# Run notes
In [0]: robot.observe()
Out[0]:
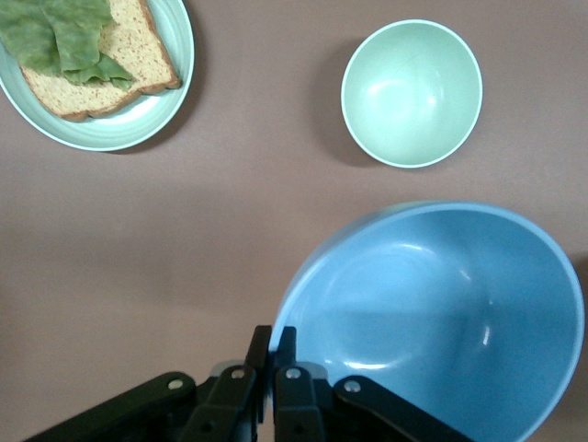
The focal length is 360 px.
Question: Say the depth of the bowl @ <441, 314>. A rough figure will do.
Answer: About 19 centimeters from the camera.

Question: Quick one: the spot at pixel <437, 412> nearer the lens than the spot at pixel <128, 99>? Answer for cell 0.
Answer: Yes

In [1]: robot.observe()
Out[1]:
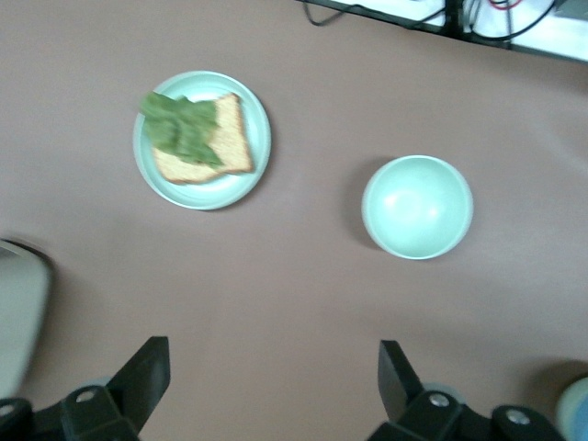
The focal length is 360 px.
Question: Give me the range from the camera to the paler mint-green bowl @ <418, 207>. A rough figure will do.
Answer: 50 centimeters or so.

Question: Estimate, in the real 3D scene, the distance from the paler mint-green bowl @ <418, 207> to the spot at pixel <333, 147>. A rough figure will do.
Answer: roughly 15 centimeters

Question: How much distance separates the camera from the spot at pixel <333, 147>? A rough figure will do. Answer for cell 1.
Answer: 52 centimeters, roughly.

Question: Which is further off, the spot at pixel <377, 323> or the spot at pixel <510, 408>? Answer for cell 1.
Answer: The spot at pixel <377, 323>, by depth.

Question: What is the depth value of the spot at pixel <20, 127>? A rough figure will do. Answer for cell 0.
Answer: The camera is 38 centimeters from the spot at pixel <20, 127>.

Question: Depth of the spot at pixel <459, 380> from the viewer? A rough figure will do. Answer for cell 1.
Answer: 51 centimeters from the camera.

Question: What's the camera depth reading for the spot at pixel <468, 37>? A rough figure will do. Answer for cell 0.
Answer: Looks like 38 centimeters.

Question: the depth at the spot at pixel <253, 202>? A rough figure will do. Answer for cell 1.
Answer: The spot at pixel <253, 202> sits about 54 centimeters away.

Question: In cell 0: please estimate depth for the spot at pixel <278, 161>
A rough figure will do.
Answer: That's 40 centimeters.

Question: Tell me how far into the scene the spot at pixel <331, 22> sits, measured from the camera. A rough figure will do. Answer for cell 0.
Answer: It's roughly 38 centimeters from the lens.

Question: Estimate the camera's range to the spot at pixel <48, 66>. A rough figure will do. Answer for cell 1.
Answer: Close to 56 centimeters.

